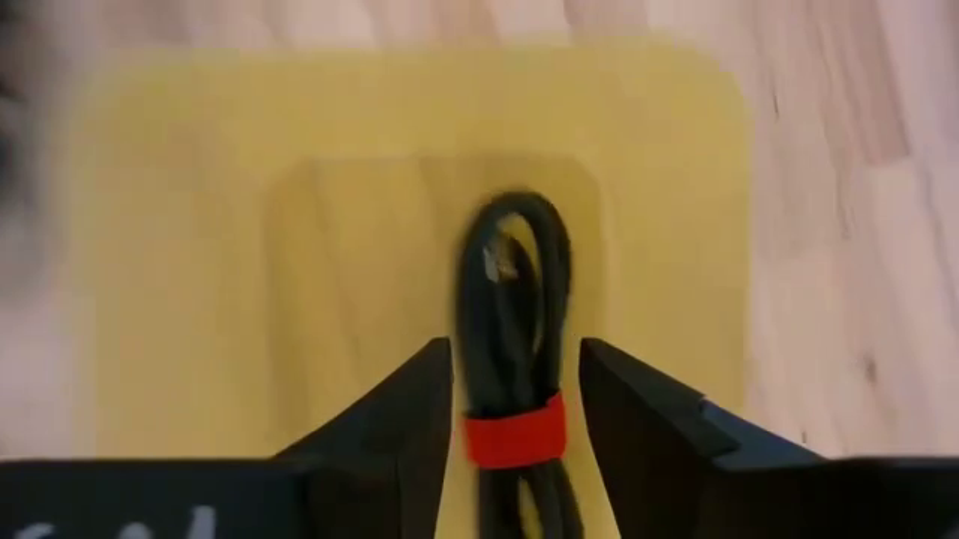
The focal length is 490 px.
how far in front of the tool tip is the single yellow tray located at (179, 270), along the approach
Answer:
57 mm.
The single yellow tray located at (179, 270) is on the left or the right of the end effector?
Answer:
Left.
